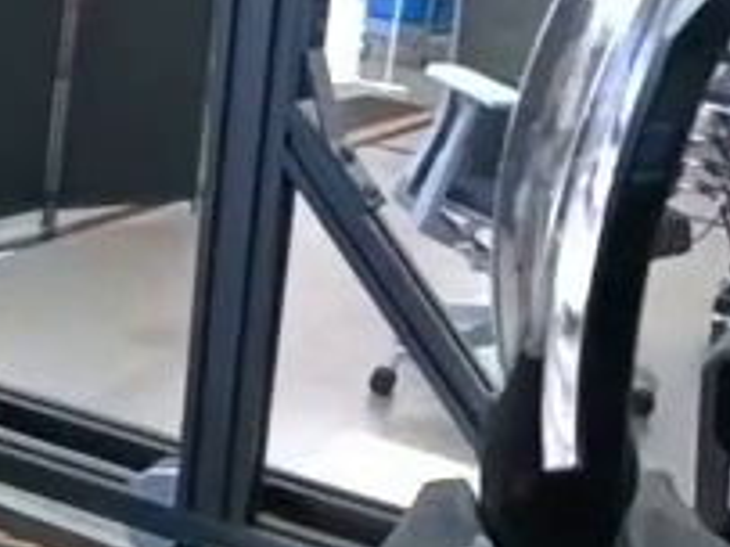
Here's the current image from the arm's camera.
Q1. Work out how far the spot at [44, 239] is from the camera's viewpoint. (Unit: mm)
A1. 3555 mm

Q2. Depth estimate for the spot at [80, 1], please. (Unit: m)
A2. 3.448 m

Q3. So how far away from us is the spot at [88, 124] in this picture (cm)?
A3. 356.6 cm

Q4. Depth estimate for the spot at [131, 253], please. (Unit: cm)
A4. 356.1 cm

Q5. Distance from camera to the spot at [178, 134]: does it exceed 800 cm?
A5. No

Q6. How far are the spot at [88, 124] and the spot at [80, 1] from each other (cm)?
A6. 35.6 cm

